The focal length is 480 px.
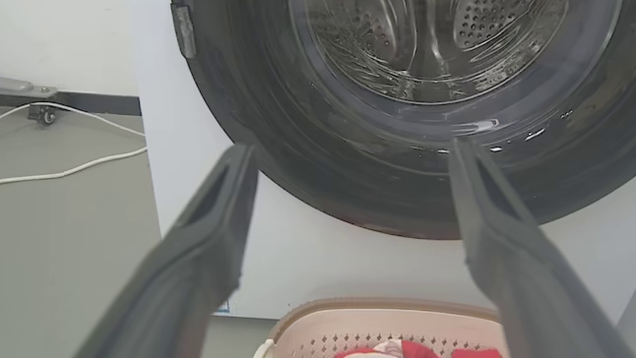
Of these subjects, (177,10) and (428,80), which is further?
(428,80)

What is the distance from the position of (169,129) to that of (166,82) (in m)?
0.06

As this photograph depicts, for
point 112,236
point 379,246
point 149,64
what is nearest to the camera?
point 149,64

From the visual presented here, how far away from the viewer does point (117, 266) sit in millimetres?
829

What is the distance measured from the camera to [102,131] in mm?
1169

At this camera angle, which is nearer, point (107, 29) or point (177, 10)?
point (177, 10)

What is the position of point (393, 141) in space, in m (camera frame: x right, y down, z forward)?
(0.078, -0.039, 0.502)

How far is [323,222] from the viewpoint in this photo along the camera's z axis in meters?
0.58

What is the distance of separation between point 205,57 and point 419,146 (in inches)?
9.05

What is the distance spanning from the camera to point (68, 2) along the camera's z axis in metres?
1.07

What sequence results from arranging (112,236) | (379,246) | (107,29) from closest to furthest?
(379,246) < (112,236) < (107,29)

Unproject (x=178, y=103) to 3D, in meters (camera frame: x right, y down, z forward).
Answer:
(-0.143, -0.079, 0.513)

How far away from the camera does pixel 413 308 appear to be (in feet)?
1.86

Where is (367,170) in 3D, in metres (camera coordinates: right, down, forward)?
(0.051, -0.009, 0.499)

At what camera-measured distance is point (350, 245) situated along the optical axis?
601 mm

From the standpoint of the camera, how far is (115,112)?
1.23 metres

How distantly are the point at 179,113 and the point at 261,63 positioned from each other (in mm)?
119

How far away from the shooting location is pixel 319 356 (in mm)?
595

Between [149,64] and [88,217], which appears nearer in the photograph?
[149,64]

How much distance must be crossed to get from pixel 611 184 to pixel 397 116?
23.0cm

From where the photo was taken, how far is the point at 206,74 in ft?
1.49

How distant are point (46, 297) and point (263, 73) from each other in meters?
0.55

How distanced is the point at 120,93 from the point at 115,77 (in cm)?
4.5
